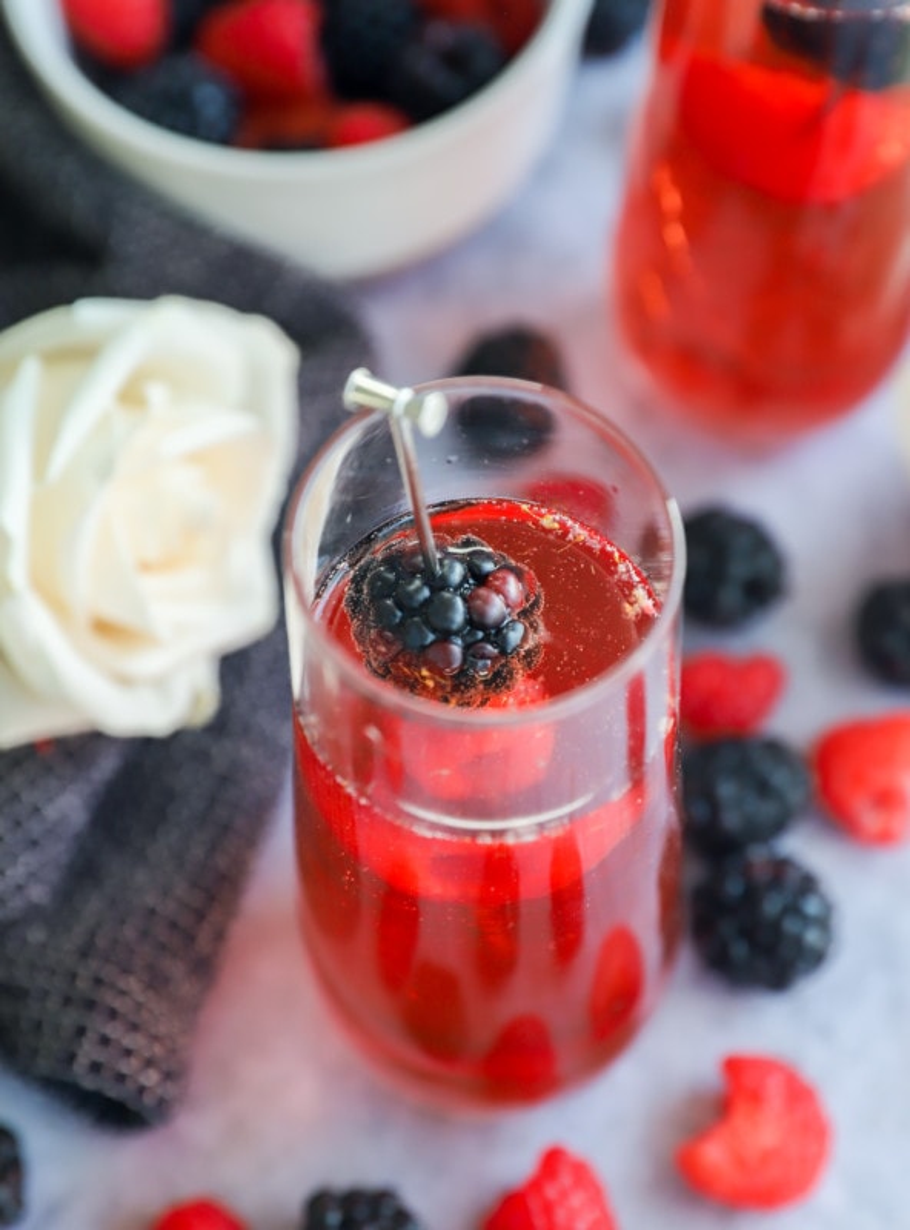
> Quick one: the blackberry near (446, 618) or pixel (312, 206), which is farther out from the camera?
pixel (312, 206)
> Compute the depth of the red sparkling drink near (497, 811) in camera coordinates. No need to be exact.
0.39 meters
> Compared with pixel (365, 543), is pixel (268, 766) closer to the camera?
no
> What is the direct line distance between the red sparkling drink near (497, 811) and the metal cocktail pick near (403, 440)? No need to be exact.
0.06 meters
